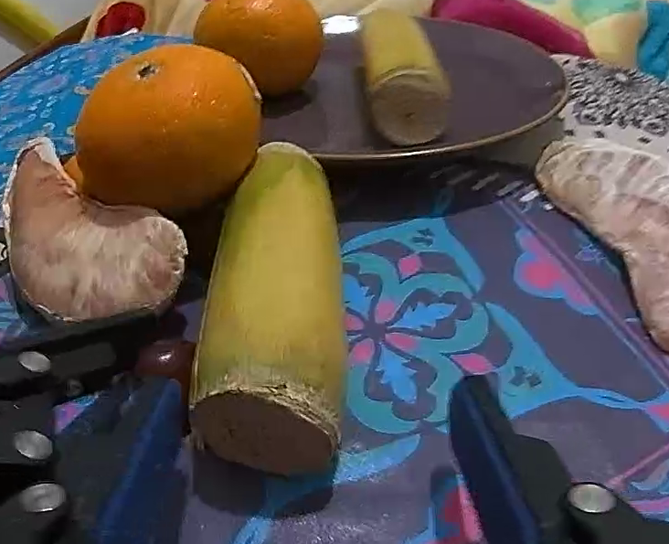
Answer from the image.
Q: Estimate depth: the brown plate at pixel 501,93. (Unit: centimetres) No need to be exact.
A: 26 cm.
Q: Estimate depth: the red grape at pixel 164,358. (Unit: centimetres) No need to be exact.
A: 14 cm.
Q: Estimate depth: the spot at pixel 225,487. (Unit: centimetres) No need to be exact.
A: 13 cm.
